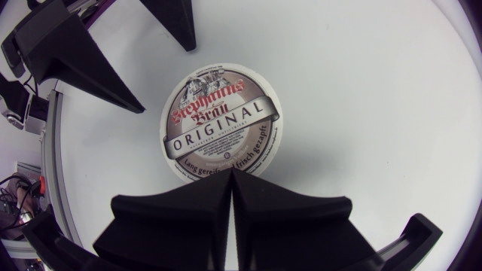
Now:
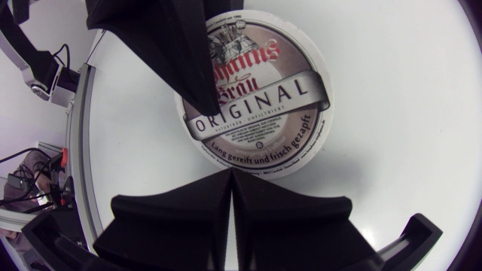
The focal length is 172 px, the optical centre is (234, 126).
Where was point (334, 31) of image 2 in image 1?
[264, 67]
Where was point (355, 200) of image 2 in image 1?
hidden
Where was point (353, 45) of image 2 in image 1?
[283, 81]
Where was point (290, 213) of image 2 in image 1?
on the gripper
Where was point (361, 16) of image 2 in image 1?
[299, 43]
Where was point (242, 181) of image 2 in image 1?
on the gripper
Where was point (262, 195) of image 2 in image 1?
on the gripper
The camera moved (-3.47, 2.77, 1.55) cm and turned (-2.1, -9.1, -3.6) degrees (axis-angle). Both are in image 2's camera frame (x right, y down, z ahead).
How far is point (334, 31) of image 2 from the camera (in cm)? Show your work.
In image 1: (264, 67)
Lens distortion: too large to triangulate
Estimated depth ≈ 10.7 cm
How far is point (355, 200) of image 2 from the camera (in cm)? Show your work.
In image 1: hidden, so can't triangulate
Estimated depth ≈ 8.1 cm
